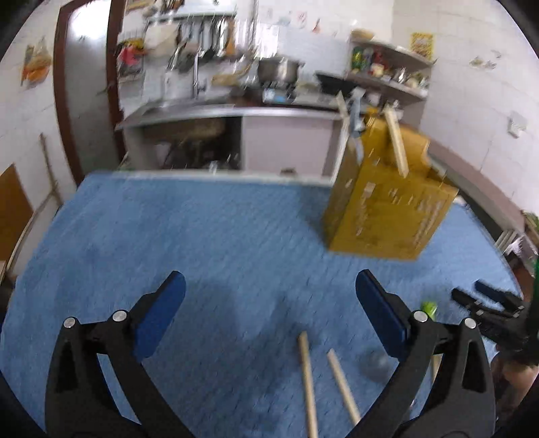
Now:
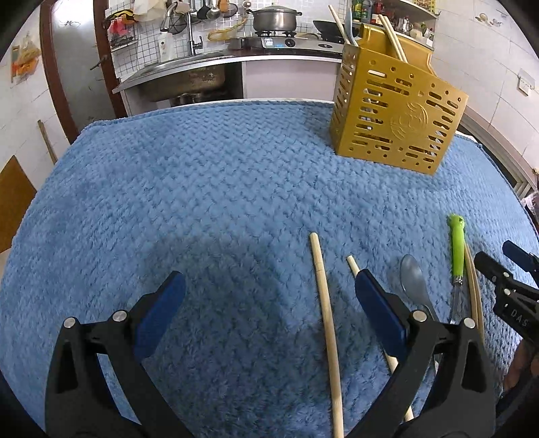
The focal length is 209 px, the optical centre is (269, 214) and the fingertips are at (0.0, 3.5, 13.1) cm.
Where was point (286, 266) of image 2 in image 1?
[276, 359]
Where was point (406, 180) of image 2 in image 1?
[388, 272]
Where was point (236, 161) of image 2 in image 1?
[236, 256]
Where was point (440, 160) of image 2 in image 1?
[424, 245]
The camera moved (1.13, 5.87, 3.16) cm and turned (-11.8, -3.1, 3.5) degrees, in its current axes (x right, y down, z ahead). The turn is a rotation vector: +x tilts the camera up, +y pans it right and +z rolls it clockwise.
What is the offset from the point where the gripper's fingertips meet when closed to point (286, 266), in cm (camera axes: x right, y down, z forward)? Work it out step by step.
Same point in image 1: (276, 359)
Lens distortion: too large to triangulate
Depth by eye ≈ 14.3 cm
Right of the camera = (x - centre x) × depth / focal length = (286 - 269) × 14.3 / 209 = 1.2 cm
Down from the camera = (y - centre y) × depth / focal length = (266 - 214) × 14.3 / 209 = 3.6 cm
From the fingertips = (right, down, depth) - fingertips = (1.2, 3.6, 14.3) - (0.0, 3.5, 13.1) = (1.2, 0.1, 1.2) cm
Between the fingers? maybe
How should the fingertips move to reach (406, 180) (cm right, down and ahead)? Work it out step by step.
Same point in image 1: (388, 272)
Lens distortion: too large to triangulate
Depth by eye ≈ 20.8 cm
Right of the camera ≈ 16.4 cm
Down from the camera ≈ -4.1 cm
From the fingertips = (right, down, depth) - fingertips = (16.4, -4.1, 20.8) - (0.0, 3.5, 13.1) = (16.4, -7.6, 7.7) cm
Between the fingers? no
